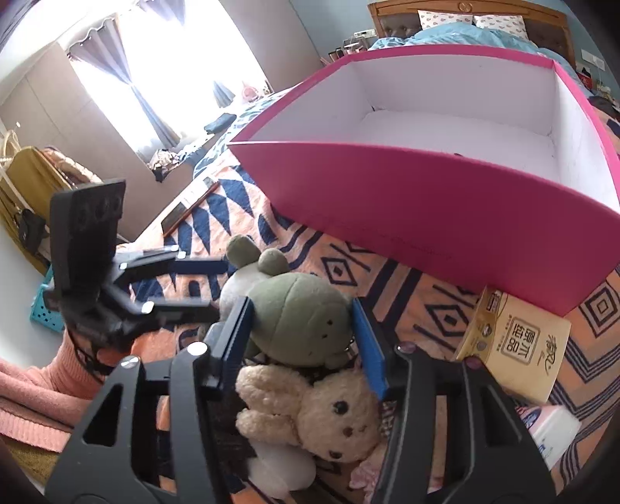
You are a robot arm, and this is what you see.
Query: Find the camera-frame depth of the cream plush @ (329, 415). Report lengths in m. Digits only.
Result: 0.083
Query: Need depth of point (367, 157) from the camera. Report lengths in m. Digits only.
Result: 0.101
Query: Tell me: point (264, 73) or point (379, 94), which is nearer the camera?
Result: point (379, 94)
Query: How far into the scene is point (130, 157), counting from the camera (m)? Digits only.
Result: 1.471
